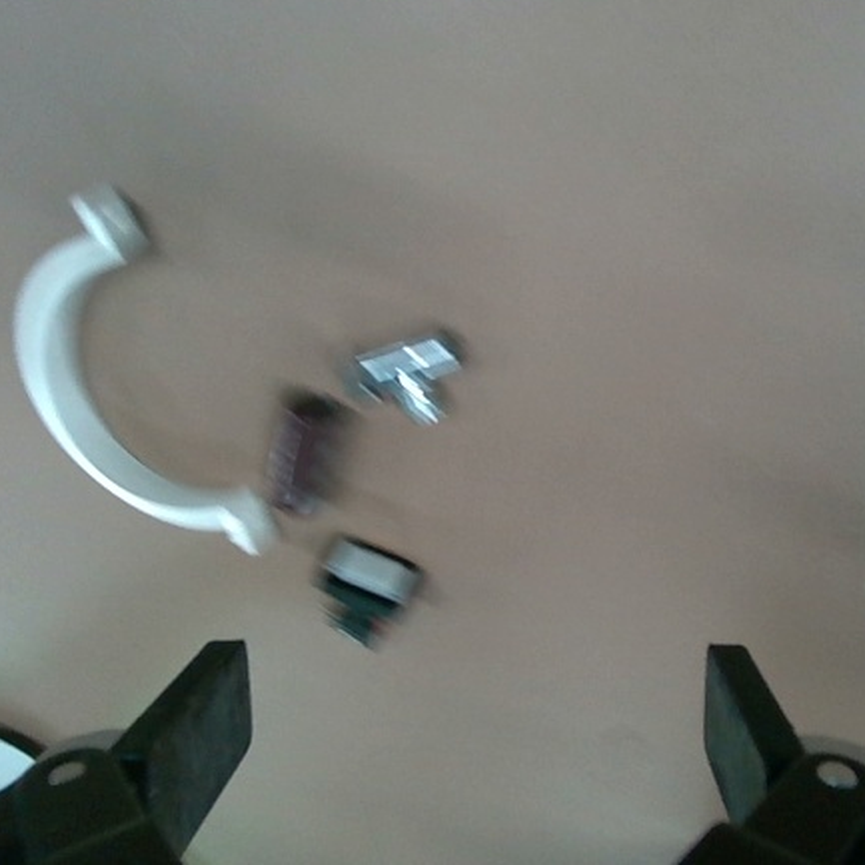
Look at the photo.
Gripper yanks the small metal fitting near x=396, y=374 sideways, camera view: which way does it go, left or right?
right

If the small metal fitting near x=396, y=374 and the white curved clip near x=60, y=280 were packed in a box in reverse order from how the photo shows them, which side would the small metal fitting near x=396, y=374 be on, right or left?
left

